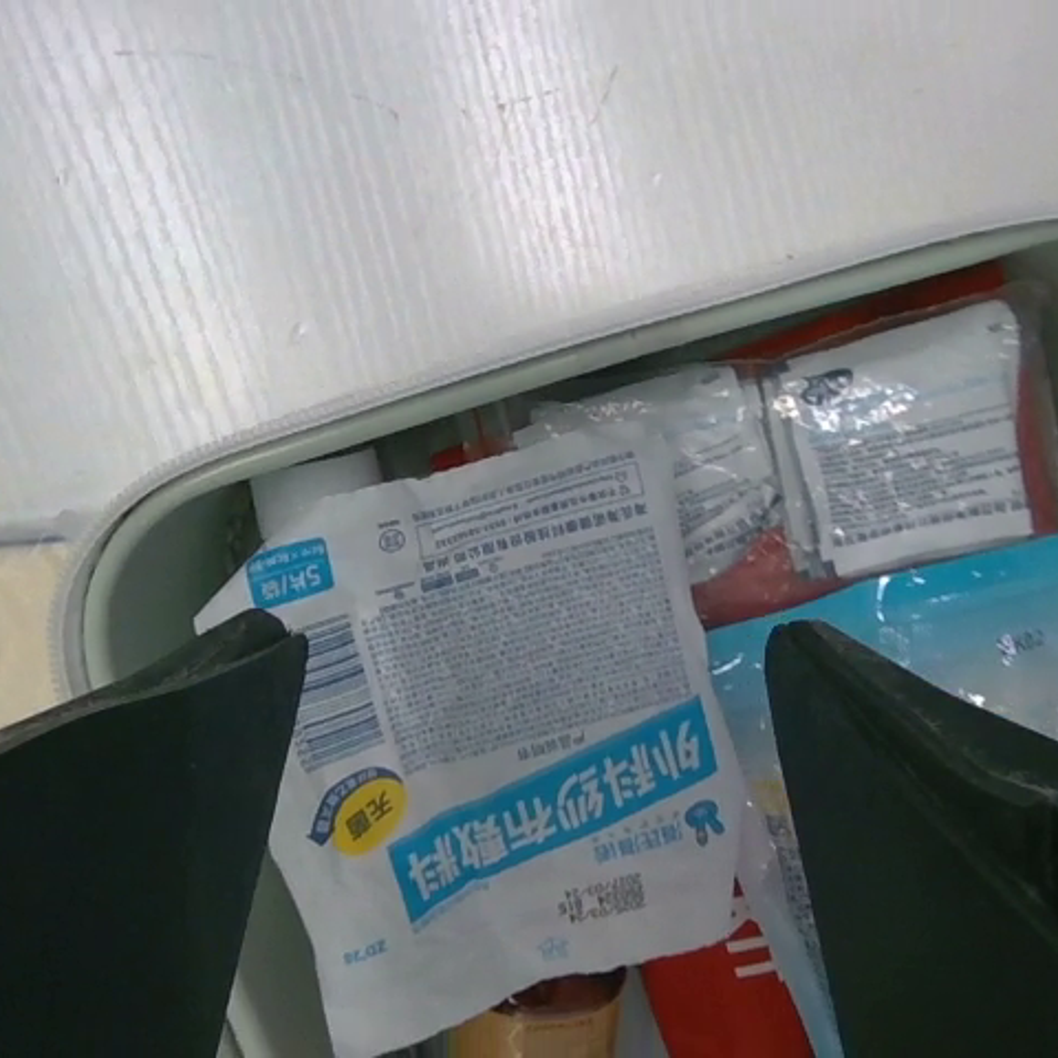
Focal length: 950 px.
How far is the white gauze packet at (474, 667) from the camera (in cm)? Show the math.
Real size ≈ 10.9 cm
Edge pixels: (414, 482), (574, 972)
Size in the image = √((574 − 414)² + (972 − 482)²) = 515 px
Depth = focal length × real size ÷ size in the image = 950 × 10.9 ÷ 515 = 20.1 cm
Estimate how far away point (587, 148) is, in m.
0.231
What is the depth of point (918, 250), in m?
0.156
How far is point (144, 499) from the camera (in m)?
0.164
